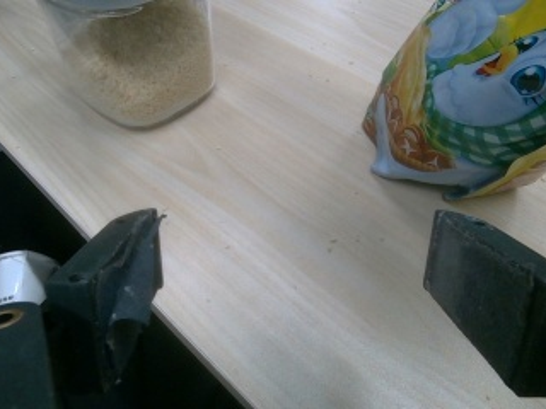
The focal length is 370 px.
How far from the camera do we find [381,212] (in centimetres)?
18.1

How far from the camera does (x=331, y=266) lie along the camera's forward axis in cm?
16.2

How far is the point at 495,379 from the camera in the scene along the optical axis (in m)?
0.14

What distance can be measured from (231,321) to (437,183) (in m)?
0.11

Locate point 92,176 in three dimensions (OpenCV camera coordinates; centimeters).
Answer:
(-9.4, -1.5, 18.9)

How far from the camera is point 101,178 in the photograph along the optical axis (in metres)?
0.19

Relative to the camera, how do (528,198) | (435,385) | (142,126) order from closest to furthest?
(435,385), (528,198), (142,126)

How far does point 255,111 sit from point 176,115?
0.05 m

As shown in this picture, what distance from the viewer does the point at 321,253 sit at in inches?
6.55

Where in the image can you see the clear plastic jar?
[140, 65]

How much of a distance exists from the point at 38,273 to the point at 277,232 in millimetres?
168

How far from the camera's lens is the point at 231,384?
0.435 feet

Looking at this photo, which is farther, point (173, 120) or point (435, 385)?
point (173, 120)

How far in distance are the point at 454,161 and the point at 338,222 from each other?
2.19 inches

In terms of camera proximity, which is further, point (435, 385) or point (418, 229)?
point (418, 229)

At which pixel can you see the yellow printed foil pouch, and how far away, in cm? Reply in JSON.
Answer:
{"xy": [495, 94], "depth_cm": 12.8}

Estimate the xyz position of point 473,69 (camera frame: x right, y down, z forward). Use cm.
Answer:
(7.2, -4.9, 13.6)

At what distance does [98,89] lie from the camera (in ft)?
0.64

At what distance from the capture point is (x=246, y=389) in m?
0.13
